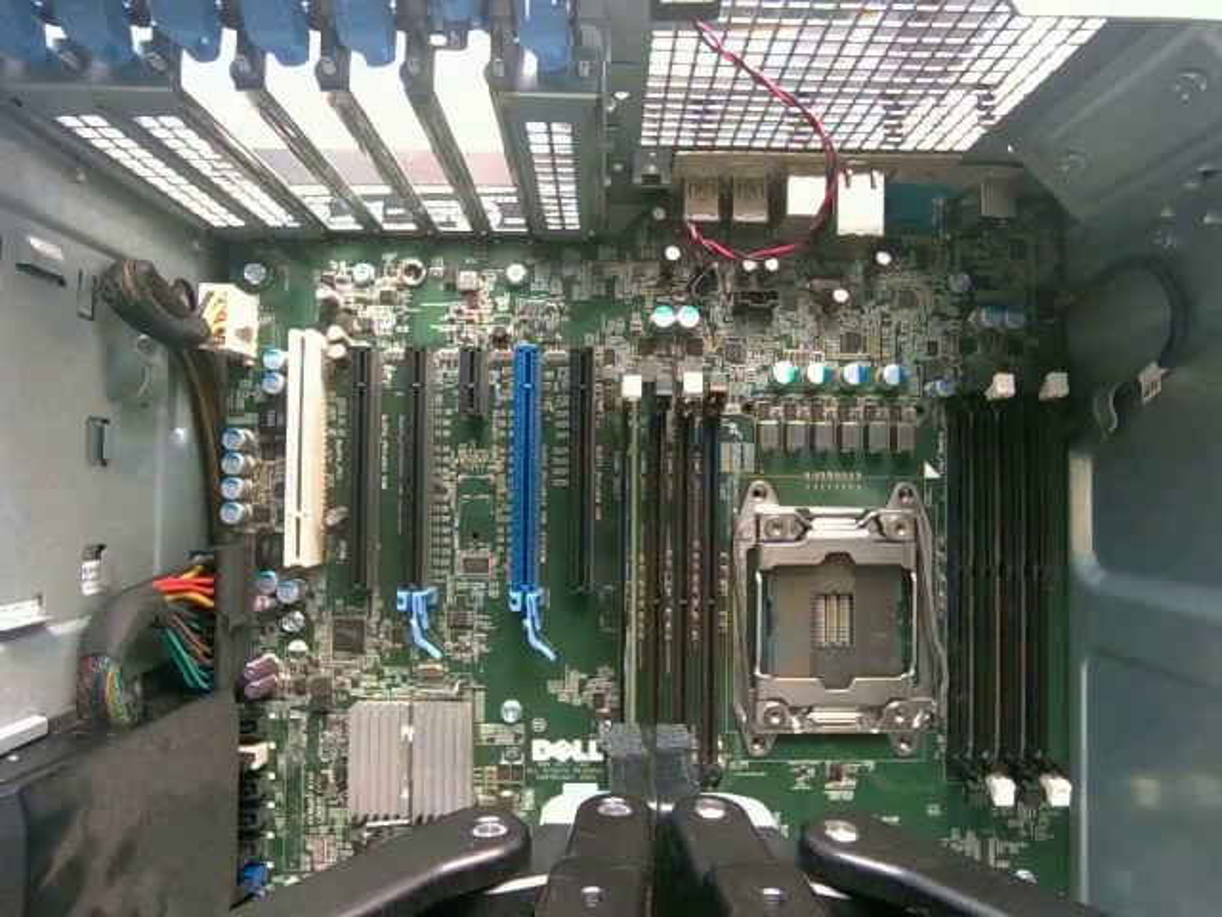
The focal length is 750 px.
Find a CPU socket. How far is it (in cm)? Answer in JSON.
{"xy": [833, 629], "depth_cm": 28.3}
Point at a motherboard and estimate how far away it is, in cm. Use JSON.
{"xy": [569, 495], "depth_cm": 28.1}
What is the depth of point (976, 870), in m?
0.091
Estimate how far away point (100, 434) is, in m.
0.226
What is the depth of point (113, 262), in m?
0.231
